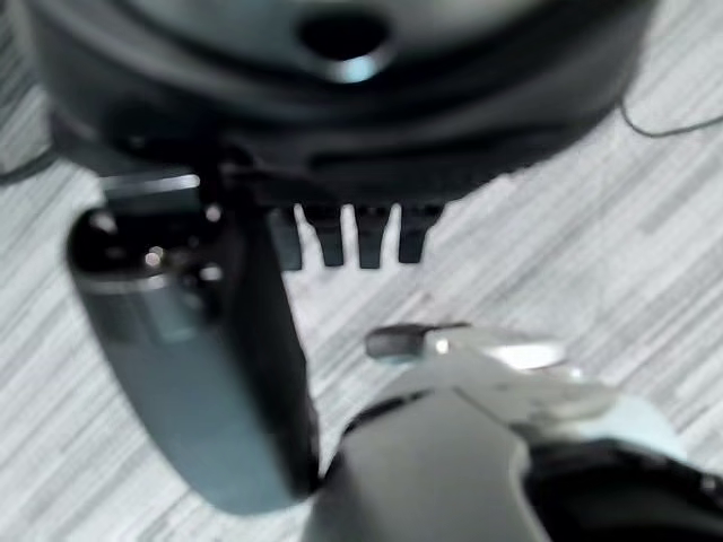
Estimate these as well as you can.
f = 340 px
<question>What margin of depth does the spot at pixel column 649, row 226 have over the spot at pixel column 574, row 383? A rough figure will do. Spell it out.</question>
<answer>Forty-five centimetres</answer>
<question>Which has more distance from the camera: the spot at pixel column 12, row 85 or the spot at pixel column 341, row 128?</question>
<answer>The spot at pixel column 12, row 85</answer>
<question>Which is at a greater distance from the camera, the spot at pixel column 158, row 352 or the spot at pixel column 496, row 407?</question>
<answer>The spot at pixel column 496, row 407</answer>
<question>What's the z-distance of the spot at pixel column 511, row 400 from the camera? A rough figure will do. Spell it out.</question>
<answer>Eight centimetres</answer>
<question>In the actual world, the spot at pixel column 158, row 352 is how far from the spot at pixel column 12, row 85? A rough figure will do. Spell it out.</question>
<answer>Ninety-eight centimetres</answer>
